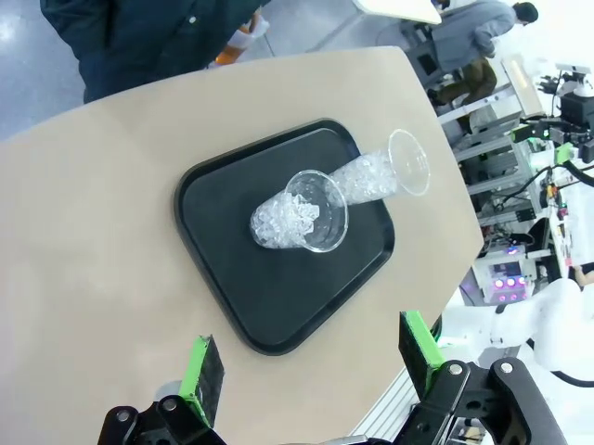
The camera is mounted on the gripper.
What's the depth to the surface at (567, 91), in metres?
about 0.383 metres
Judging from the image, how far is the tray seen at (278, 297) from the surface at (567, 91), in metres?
about 0.560 metres
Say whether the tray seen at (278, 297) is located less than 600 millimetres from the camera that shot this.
yes
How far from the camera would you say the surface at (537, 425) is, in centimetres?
about 6.1 centimetres
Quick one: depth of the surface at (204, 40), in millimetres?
about 533 millimetres
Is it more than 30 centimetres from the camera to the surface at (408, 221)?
yes
